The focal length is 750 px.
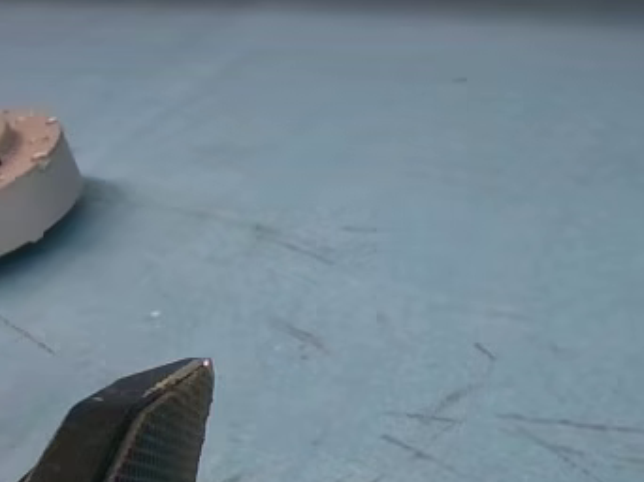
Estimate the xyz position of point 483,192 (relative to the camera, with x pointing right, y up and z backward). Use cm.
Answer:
(6.9, 2.0, -31.5)

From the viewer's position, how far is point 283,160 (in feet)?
1.21

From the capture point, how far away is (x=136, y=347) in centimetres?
27.1

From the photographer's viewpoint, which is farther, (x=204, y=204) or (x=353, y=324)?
(x=204, y=204)

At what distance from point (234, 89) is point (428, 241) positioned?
205 mm

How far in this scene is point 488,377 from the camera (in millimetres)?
225

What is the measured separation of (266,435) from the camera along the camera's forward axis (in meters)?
0.22

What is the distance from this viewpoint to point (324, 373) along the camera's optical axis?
242 millimetres

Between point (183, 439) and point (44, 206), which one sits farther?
point (44, 206)

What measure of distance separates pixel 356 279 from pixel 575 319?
82 mm

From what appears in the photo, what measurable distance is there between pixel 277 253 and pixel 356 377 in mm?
83

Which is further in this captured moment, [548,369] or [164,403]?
[548,369]

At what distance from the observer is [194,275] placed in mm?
302

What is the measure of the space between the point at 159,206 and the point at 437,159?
0.13m

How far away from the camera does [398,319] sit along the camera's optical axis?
257 millimetres

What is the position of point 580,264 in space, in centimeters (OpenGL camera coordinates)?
(9.3, -0.9, -26.2)

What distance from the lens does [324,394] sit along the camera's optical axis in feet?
0.77

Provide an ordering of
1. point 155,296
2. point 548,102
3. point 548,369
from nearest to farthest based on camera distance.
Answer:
1. point 548,369
2. point 155,296
3. point 548,102

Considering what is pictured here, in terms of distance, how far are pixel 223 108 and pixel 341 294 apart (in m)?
0.19

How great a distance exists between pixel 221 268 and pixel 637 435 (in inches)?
6.79

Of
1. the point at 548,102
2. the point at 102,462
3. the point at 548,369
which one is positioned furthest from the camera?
the point at 548,102

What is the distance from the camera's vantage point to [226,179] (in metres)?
0.36

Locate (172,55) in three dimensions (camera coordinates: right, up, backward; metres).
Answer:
(-0.099, 0.123, -0.514)
